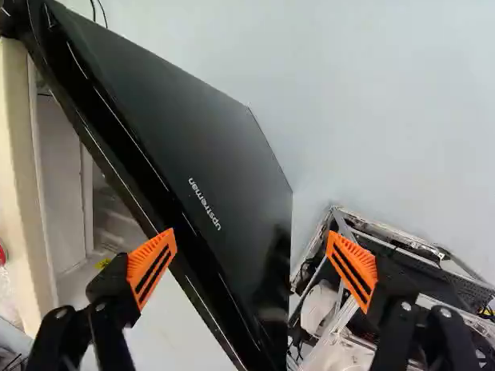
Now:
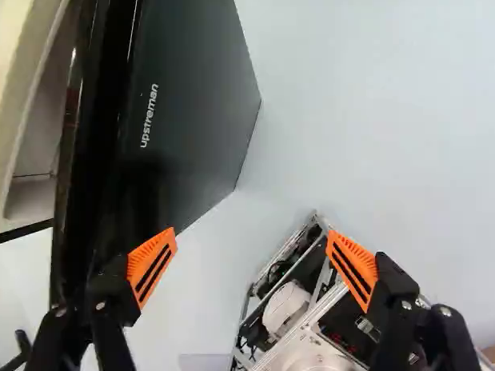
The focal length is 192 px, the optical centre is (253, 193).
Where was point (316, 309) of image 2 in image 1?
[340, 316]
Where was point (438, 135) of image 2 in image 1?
[451, 88]
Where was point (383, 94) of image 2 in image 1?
[376, 63]
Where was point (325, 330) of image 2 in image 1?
[355, 332]
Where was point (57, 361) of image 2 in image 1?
on the gripper
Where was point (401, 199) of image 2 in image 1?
[423, 168]
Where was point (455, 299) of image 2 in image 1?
out of view
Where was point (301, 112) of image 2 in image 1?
[293, 109]
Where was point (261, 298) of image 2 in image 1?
[299, 296]
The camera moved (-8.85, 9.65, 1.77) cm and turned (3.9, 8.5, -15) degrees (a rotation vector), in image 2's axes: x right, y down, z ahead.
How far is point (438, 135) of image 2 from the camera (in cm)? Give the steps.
Match in image 1: (451, 88)
Lens distortion: too large to triangulate
Depth by eye ≈ 80.8 cm
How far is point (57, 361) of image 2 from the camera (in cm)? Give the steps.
Match in image 1: it moves with the camera, so can't triangulate
Depth by eye ≈ 7.8 cm
